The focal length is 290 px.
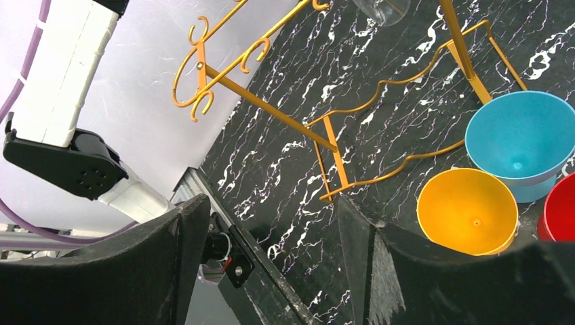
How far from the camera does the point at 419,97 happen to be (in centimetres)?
50.0

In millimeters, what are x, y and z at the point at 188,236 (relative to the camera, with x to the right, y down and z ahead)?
(-40, 28, 117)

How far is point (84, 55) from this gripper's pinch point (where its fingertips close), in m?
0.32

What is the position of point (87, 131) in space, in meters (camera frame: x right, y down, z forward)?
(-0.282, -0.048, 0.409)

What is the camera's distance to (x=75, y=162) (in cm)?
36.6

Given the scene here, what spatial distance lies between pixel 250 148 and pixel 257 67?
0.776 feet

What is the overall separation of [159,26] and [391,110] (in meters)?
0.53

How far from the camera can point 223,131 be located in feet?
2.71

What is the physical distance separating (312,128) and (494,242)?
0.40 m

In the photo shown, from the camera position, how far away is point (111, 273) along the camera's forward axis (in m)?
0.07

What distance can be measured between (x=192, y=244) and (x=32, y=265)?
3.05 inches

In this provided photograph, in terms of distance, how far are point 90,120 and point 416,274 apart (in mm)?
772

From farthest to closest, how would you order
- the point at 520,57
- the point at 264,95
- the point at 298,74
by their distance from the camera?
the point at 264,95 → the point at 298,74 → the point at 520,57

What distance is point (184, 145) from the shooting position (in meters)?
0.83

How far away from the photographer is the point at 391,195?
488 millimetres

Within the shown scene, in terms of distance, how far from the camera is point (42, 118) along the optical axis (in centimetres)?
33.7

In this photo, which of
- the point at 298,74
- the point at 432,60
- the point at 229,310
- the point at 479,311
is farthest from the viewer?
the point at 298,74

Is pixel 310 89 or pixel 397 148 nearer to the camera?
pixel 397 148

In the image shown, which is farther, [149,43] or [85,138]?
[149,43]

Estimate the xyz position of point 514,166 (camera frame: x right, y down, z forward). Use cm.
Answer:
(27.1, 0.1, 34.7)

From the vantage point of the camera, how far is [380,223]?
10.1 cm

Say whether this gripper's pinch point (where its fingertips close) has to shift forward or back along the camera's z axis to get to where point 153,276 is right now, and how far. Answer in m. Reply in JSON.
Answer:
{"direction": "back", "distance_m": 0.063}

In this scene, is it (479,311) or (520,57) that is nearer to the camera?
(479,311)

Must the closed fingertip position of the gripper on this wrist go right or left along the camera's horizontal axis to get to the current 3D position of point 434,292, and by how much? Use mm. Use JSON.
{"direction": "right", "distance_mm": 36}

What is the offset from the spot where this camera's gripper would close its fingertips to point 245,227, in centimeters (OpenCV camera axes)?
(-8.9, 12.6, 52.6)

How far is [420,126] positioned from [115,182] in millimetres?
479

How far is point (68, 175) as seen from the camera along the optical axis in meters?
0.37
